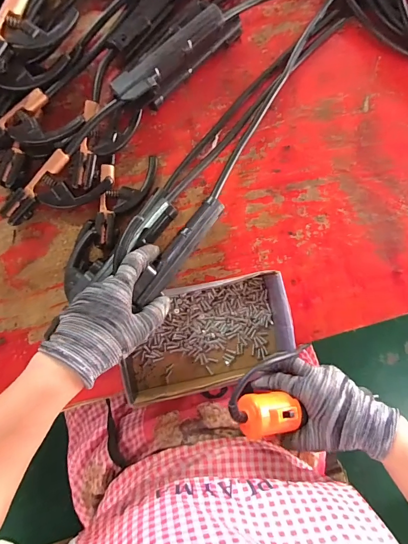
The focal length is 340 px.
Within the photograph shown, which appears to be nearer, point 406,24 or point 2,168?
point 2,168

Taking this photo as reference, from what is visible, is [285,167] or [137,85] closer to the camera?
[137,85]

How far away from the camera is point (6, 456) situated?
0.280 m

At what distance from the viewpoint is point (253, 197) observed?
45.2 centimetres

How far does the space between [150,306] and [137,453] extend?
8.28 inches

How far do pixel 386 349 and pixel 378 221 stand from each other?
92.1cm

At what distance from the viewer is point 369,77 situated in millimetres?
475

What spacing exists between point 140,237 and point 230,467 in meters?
0.268

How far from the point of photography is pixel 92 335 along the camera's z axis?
0.966ft

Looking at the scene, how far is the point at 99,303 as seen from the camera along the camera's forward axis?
30.5 cm

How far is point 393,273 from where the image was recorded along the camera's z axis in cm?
46.8

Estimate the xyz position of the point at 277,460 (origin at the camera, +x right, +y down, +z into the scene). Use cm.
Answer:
(8.1, 20.7, 37.3)

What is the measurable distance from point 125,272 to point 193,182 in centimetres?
17.9

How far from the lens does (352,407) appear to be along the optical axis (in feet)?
1.155

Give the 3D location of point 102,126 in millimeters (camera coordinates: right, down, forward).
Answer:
(-124, -178, 415)

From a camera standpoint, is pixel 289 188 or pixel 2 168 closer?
pixel 2 168

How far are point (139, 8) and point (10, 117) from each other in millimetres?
201

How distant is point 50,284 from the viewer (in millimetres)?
420

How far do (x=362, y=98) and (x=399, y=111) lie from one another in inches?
2.25

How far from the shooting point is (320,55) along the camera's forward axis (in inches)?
18.11

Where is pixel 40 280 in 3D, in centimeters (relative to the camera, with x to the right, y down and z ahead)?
(-20.1, 1.0, 41.9)
